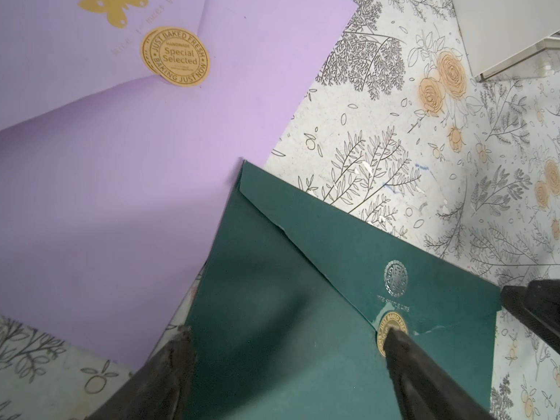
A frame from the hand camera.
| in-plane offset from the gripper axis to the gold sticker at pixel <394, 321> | right: 6.5 cm, then down: 3.6 cm |
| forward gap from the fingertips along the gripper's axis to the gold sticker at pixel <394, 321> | 3.8 cm |
